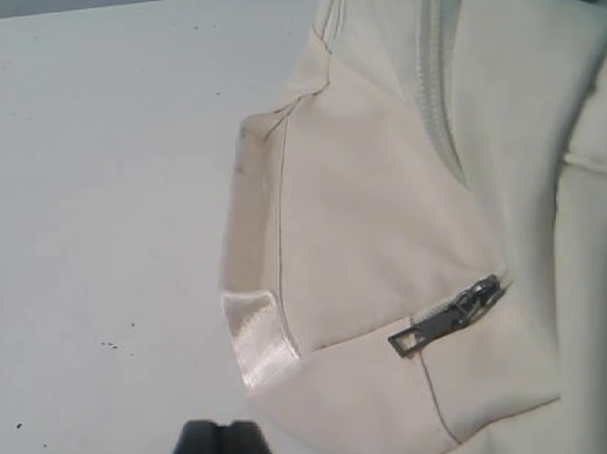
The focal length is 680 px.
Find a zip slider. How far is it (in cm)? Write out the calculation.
Location: (468, 307)
Endpoints: (397, 351), (501, 286)
Apparent span = √((501 - 397)² + (351 - 286)²) = 123 px
Physical span ≈ 3.9 cm
Distance from the camera = focal length × physical span / apparent span = 680 × 3.9 / 123 = 21.6 cm
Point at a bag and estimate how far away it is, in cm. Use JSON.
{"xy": [438, 262], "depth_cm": 24.7}
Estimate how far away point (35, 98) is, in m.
0.531
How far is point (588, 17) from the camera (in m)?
0.147
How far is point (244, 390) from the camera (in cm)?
29.9
